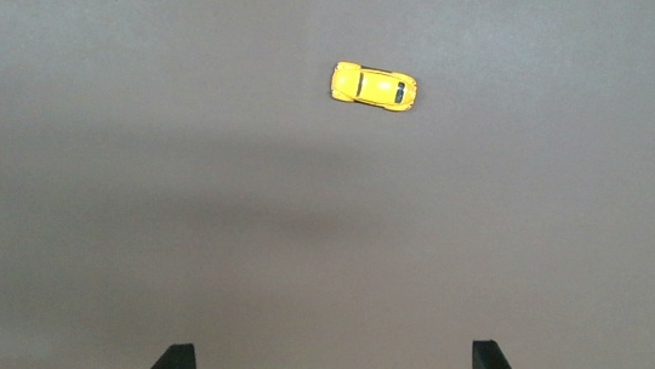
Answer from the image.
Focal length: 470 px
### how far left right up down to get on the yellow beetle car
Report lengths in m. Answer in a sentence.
To center the yellow beetle car on the tool axis, the gripper moves 0.042 m to the right and 0.117 m up.

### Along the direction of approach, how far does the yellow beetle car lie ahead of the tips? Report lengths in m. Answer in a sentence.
Measured along the approach axis, the fingertips are short of the yellow beetle car by 0.409 m.

